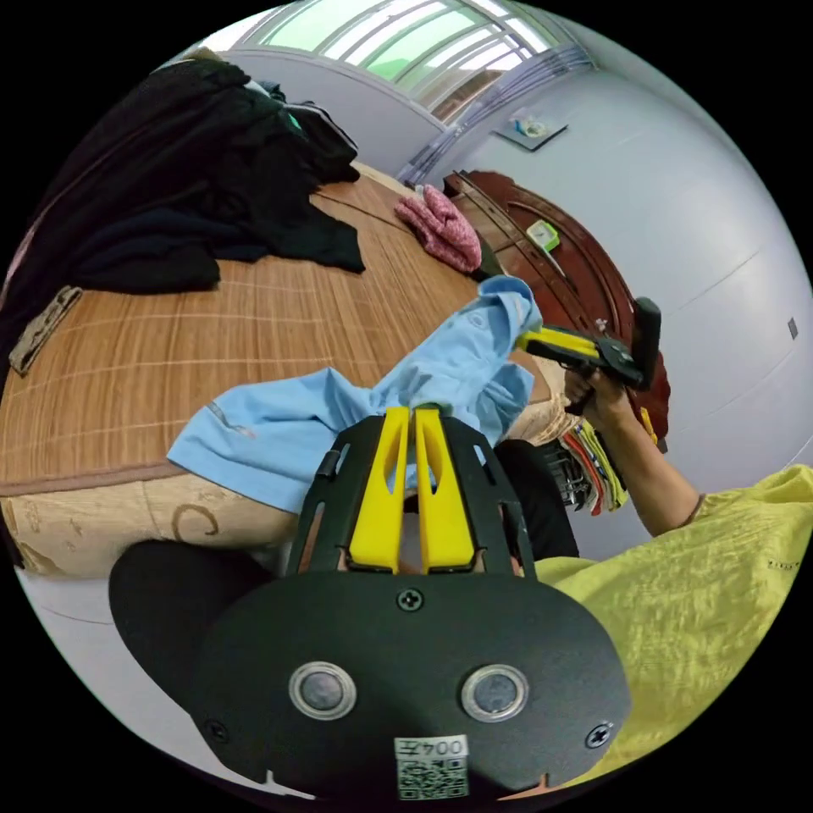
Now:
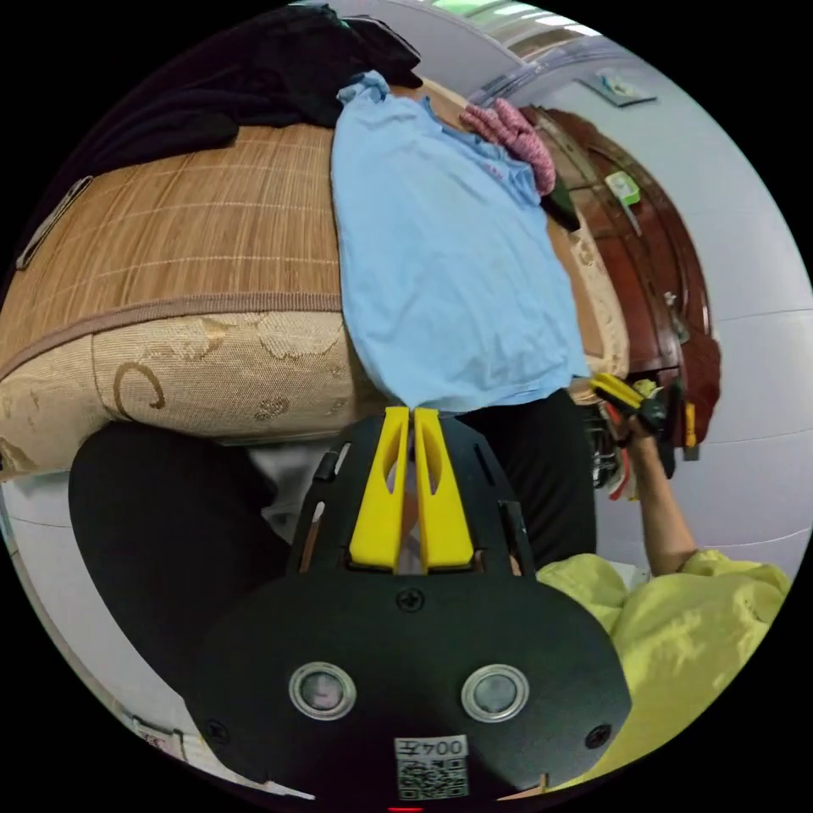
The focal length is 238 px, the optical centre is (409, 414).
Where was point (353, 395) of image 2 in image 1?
hidden
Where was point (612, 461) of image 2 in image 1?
[584, 483]
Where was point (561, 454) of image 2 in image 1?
[525, 501]
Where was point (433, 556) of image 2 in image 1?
on the gripper
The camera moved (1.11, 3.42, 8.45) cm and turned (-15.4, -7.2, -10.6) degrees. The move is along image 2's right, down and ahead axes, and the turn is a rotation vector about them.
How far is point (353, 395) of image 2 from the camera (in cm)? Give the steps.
Match in image 1: hidden, so can't triangulate
Depth ~ 20.5 cm
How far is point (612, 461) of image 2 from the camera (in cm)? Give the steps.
Match in image 1: (584, 483)
Lens distortion: too large to triangulate
Depth ~ 67.3 cm
